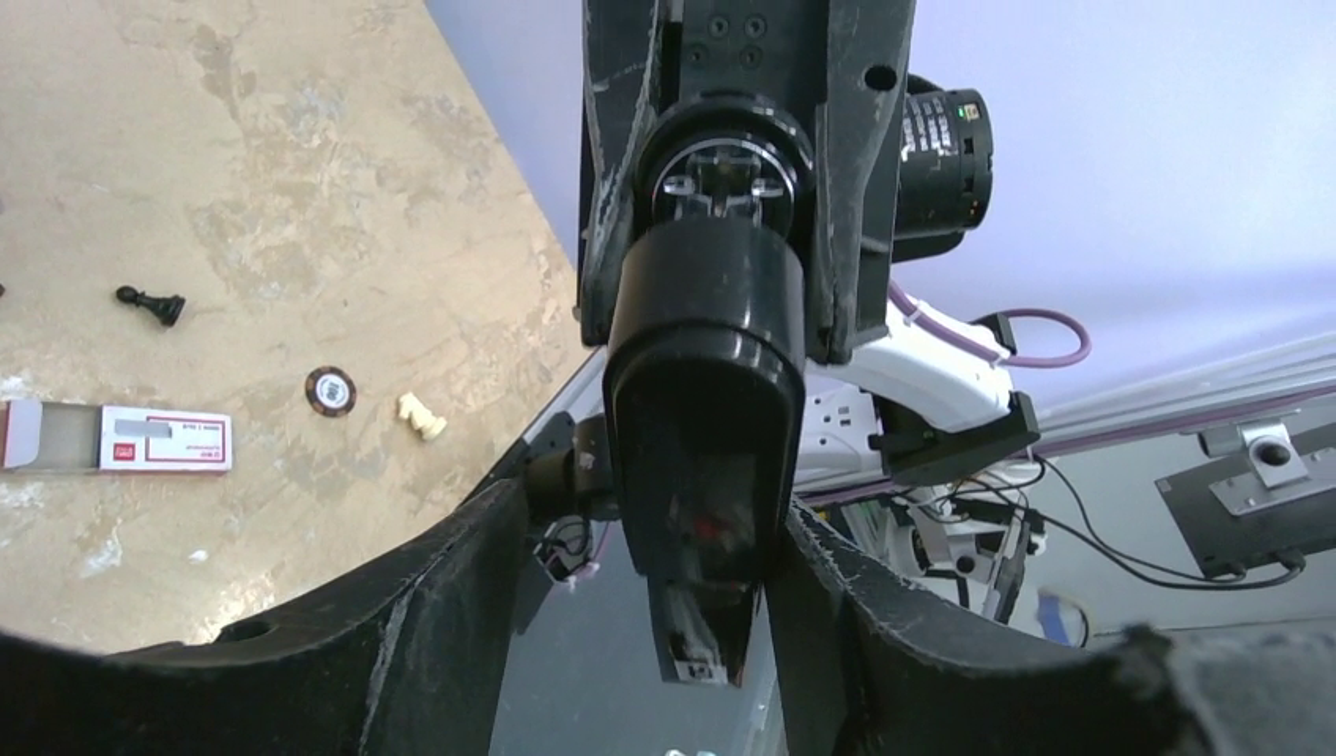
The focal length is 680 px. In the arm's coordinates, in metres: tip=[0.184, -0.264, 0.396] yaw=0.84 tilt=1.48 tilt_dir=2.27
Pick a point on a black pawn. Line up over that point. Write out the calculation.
Black pawn: pixel (164, 306)
Where the gripper would land: (2, 666)
Gap right in the picture ≈ -0.014 m, after correcting for the viewing angle (in raw pixels, the point is right of the landing spot)
Gap up in the picture ≈ 0.205 m
Picture right, in the arm's axes = (cos(yaw), sin(yaw)) = (cos(0.84), sin(0.84)) = (0.667, 0.745)
Picture up, in the arm's axes = (-sin(yaw), cos(yaw)) = (-0.745, 0.667)
Move = gap right × picture right + gap up × picture up = -0.014 × (0.667, 0.745) + 0.205 × (-0.745, 0.667) = (-0.162, 0.126) m
Goal = tip + move = (0.184, -0.264) + (-0.162, 0.126) = (0.022, -0.138) m
Length of the move = √((-0.162)² + 0.126²) = 0.205 m
Already lined up (within 0.02 m)? 0.205 ≥ 0.02, so no
